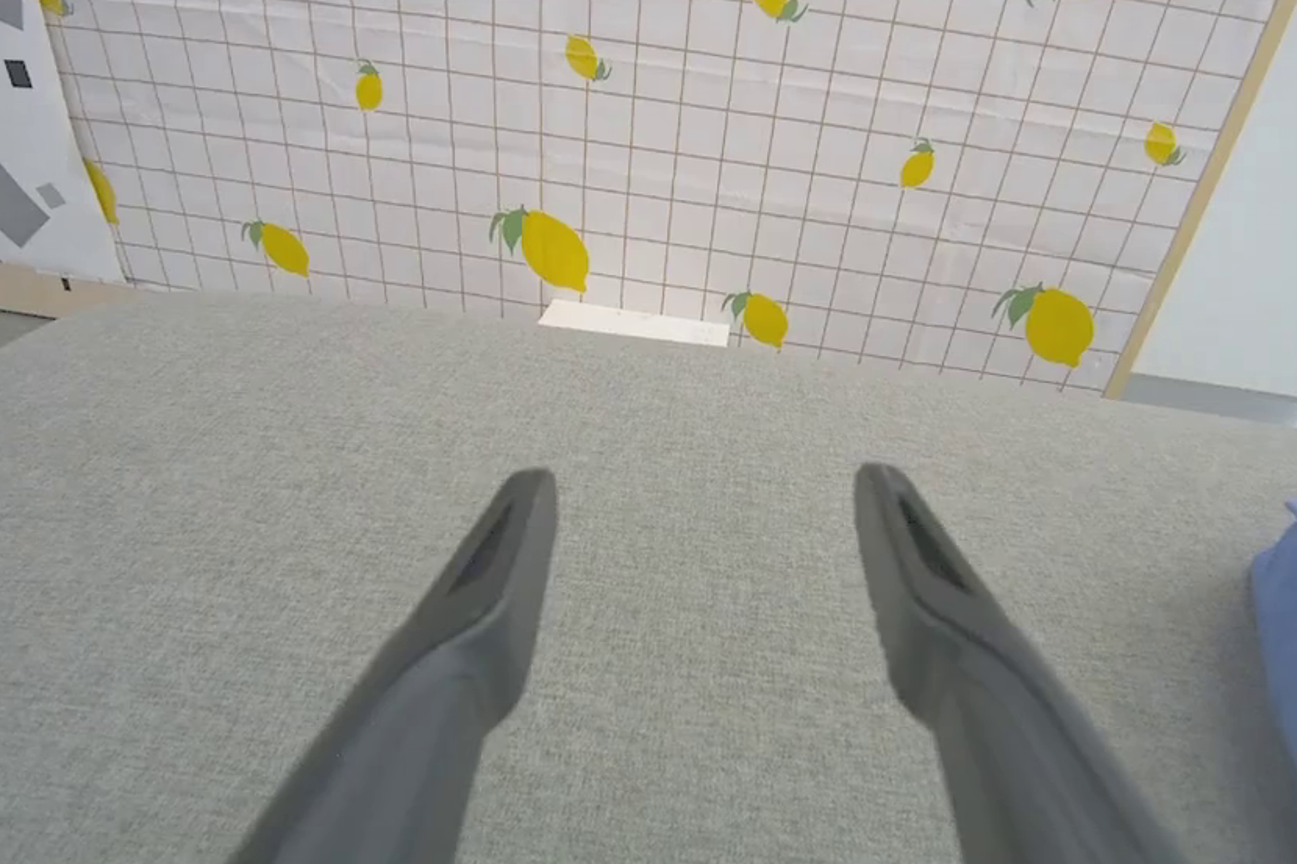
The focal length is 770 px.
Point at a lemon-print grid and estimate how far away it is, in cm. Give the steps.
Position in the image: (219, 122)
Edge pixels: (80, 134), (1208, 148)
Span in the image = sqrt((1208 - 80)^2 + (148 - 134)^2) = 1128 px
Real span: about 122.7 cm
Distance = focal length * real span / span in the image = 770 * 122.7 / 1128 = 83.8 cm
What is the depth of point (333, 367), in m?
0.335
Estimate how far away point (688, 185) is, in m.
0.824
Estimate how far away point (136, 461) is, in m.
0.270
